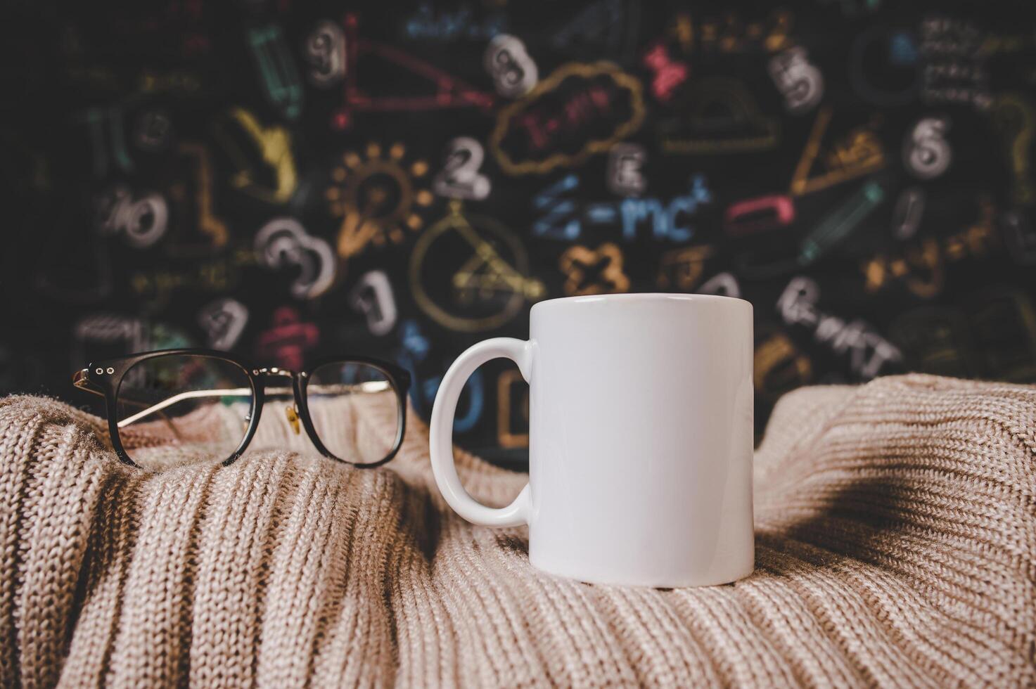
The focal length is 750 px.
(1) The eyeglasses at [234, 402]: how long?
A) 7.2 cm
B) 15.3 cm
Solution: B
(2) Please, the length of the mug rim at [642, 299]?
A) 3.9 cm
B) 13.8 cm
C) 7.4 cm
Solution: C
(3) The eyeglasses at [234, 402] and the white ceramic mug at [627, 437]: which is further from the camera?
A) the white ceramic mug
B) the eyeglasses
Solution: B
